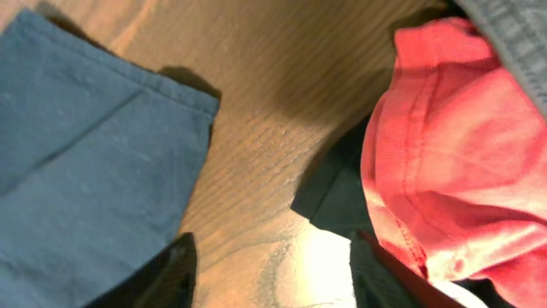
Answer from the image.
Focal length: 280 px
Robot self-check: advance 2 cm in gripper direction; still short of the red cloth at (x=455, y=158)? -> Yes.
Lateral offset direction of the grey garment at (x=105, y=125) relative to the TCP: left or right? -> Left.
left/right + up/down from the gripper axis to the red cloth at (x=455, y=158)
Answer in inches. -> 3.0 in to the right; 0.8 in up.
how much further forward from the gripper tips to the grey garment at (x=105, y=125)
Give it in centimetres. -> About 14.1 cm.
